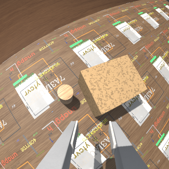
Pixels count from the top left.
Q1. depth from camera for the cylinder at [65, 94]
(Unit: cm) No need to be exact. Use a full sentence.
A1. In this image, the depth of the cylinder at [65, 94] is roughly 22 centimeters.

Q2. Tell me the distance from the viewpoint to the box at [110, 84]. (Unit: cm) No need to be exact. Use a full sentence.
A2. The distance from the camera to the box at [110, 84] comes out to 22 centimeters.

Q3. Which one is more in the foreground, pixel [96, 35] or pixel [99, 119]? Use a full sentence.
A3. The nearer to the camera, of pixel [96, 35] and pixel [99, 119], is pixel [99, 119].

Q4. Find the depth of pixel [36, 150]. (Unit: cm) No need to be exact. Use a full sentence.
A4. In this image, the depth of pixel [36, 150] is roughly 22 centimeters.

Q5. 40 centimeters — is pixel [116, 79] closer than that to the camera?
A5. Yes.

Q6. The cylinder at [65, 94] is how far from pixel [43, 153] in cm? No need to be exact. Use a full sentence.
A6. The 3D distance between pixel [43, 153] and the cylinder at [65, 94] comes to 14 centimeters.

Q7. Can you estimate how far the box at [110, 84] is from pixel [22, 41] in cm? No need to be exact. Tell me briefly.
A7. Straight-line distance, pixel [22, 41] to the box at [110, 84]: 137 centimeters.

